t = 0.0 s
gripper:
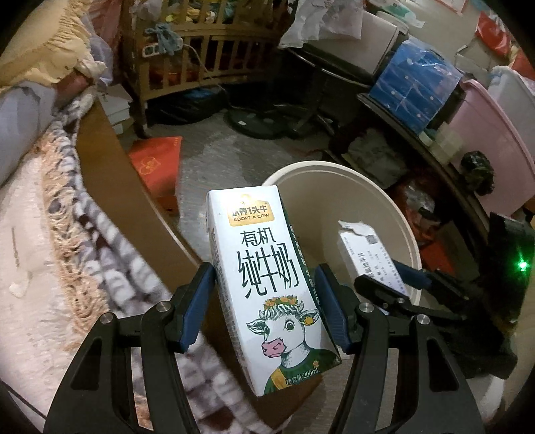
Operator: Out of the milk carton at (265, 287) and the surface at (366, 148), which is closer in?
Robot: milk carton at (265, 287)
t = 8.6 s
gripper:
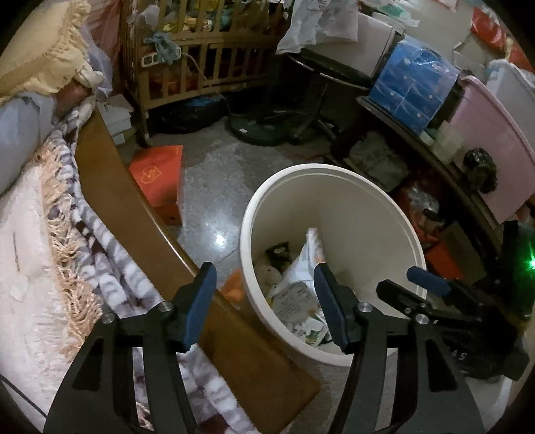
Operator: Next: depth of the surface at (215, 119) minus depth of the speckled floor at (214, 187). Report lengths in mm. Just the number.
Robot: 211
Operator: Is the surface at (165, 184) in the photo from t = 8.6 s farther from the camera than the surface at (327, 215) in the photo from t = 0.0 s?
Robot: Yes
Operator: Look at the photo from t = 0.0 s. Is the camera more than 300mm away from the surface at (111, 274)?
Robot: No
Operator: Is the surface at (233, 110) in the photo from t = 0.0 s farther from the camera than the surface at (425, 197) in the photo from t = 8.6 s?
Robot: Yes
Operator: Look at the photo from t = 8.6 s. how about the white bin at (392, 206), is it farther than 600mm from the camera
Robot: No
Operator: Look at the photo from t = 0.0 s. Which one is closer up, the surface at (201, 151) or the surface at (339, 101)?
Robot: surface at (201, 151)
